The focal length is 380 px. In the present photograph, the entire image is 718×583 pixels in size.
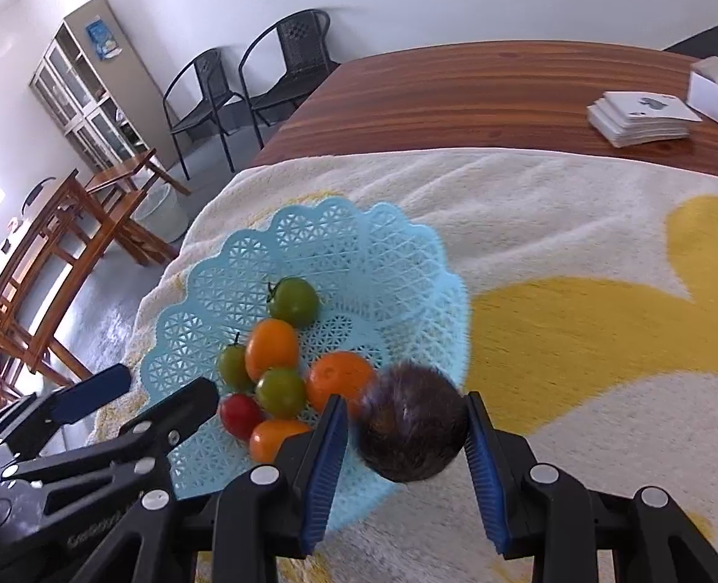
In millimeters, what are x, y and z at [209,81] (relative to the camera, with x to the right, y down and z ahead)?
(-1054, -1418, 2122)

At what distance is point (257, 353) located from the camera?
22.2 centimetres

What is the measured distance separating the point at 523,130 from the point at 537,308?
213 millimetres

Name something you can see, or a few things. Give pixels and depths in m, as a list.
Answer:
- brown fuzzy fruit [412, 430]: 0.100 m
- basket [347, 247]: 0.257 m

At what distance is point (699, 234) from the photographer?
0.609 feet

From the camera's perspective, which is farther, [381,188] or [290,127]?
[290,127]

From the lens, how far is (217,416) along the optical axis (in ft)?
0.76

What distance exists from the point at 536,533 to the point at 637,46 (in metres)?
1.93

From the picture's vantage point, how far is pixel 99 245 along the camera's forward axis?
1.45 m

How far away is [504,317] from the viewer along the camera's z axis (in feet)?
0.70

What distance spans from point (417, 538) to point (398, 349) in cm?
11.0

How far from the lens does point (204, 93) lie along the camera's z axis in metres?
2.27

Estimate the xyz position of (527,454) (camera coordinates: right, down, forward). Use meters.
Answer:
(0.040, 0.040, 0.078)

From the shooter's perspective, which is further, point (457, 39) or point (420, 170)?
point (457, 39)

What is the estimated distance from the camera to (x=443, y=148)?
34.5 centimetres

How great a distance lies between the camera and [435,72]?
0.47 m

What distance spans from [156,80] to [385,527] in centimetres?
351.4

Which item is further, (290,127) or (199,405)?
(290,127)
